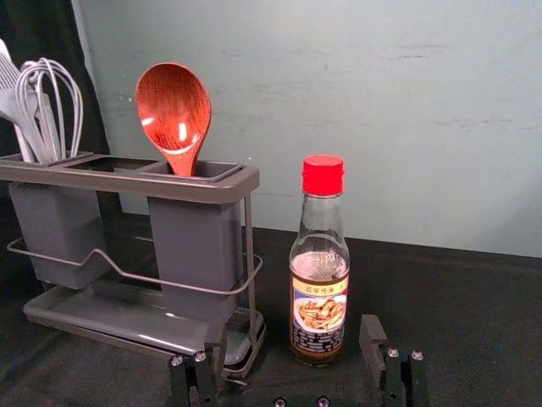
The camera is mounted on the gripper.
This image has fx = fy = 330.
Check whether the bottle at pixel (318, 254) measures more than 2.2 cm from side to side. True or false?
True.

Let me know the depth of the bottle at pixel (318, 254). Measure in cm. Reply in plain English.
Seen from the camera, the bottle at pixel (318, 254) lies at a depth of 24.5 cm.

